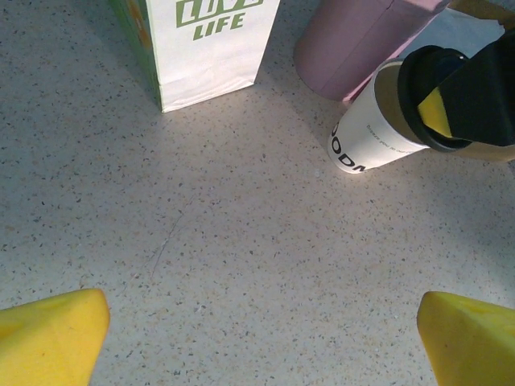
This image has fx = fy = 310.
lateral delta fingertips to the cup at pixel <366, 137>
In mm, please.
96 mm to the right
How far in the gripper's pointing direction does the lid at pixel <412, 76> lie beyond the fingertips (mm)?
About 191 mm
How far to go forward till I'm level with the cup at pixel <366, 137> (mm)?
About 216 mm
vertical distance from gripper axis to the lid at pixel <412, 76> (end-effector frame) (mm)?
43 mm up
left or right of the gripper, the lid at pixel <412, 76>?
Right
